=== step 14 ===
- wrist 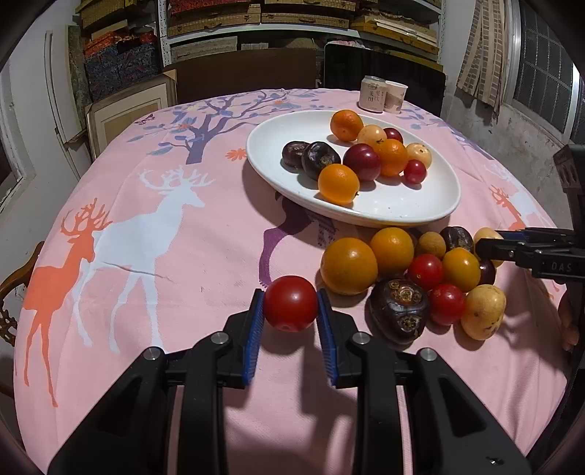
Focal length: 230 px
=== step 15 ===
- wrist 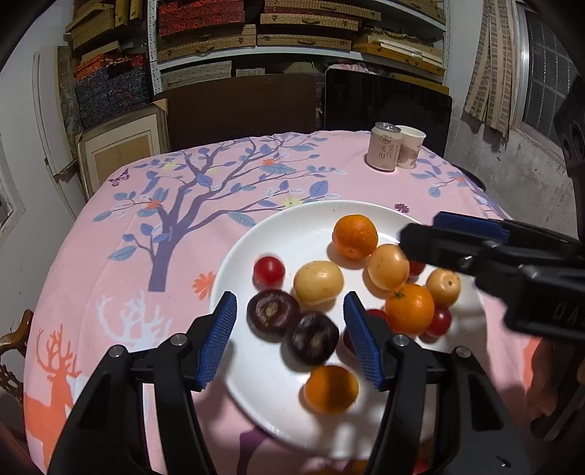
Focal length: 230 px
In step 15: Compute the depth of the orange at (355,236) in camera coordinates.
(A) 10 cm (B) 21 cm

B

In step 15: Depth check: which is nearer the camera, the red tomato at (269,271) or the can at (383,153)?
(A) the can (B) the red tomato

B

